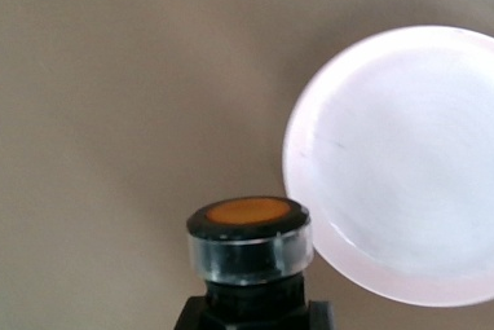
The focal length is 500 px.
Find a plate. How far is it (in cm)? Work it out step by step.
Position in the image: (437, 165)
Opposite edges: (436, 26), (436, 306)
Size in the image = 306 - 26 = 280 px
True size ≈ 18.4 cm
Distance = focal length · true size / size in the image = 500 · 18.4 / 280 = 32.9 cm
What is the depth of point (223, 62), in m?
0.36
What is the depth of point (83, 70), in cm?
39.6
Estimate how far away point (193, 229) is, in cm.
14.0
